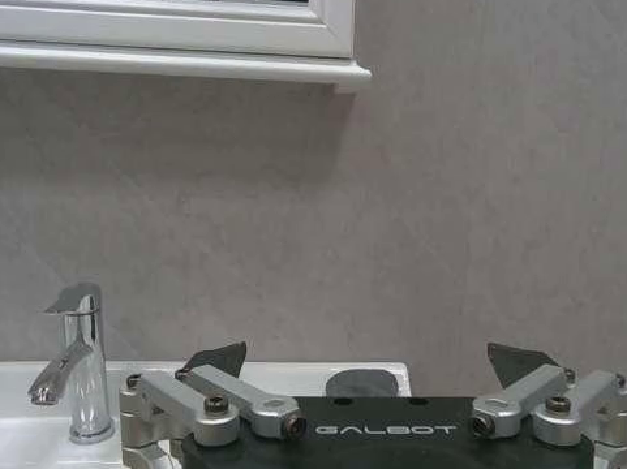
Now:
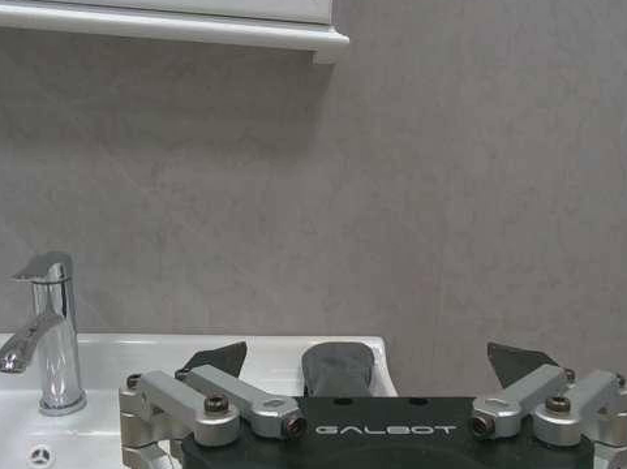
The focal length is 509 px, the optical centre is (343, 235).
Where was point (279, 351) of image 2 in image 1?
[303, 378]
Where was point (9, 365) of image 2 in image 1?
[43, 398]
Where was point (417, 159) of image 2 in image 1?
[439, 185]
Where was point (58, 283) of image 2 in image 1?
[88, 314]
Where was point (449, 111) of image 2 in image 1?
[469, 137]
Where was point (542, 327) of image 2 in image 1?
[567, 351]
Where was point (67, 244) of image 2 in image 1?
[96, 274]
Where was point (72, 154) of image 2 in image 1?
[100, 187]
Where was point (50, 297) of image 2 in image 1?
[80, 328]
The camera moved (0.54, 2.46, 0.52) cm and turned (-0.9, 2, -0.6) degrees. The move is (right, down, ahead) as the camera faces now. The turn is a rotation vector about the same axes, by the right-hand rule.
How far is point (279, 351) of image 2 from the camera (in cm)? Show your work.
In image 1: (303, 378)
Lens distortion: small
Without the rotation = (303, 378) rotated by (0.9, -2, 0.6) degrees = (284, 369)
Parallax in y = 369 - 351 = 18 px
Pixels from centre = 369 - 235 = 134 px
Depth = (focal length × move down - pixels from centre × move ahead) / parallax = (509 × 2.46 - 134 × 0.52) / 18 = (1252.14 - 69.68) / 18 = 1182.46 / 18 = 65.7 cm
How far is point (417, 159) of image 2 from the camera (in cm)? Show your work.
In image 1: (439, 185)
Lens distortion: small
Without the rotation = (439, 185) rotated by (0.9, -2, 0.6) degrees = (421, 178)
Parallax in y = 178 - 159 = 19 px
Pixels from centre = 178 - 235 = -57 px
Depth = (focal length × move down - pixels from centre × move ahead) / parallax = (509 × 2.46 - (-57) × 0.52) / 19 = (1252.14 - (-29.64)) / 19 = 1281.78 / 19 = 67.5 cm
